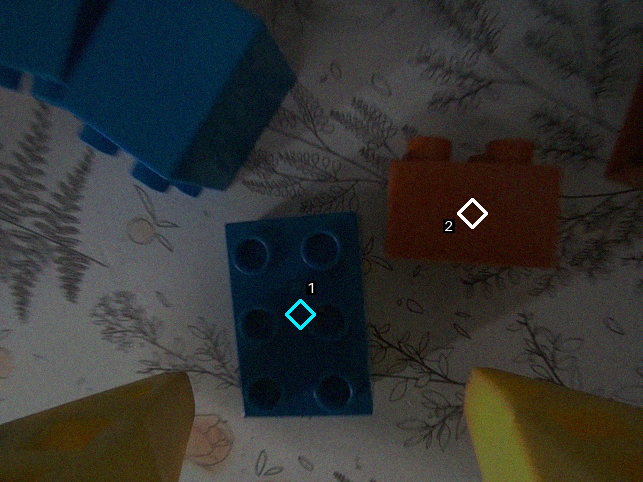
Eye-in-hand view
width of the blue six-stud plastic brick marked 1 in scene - 0.030 m
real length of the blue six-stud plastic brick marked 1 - 0.046 m
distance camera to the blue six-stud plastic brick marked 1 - 0.090 m
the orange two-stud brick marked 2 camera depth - 0.074 m
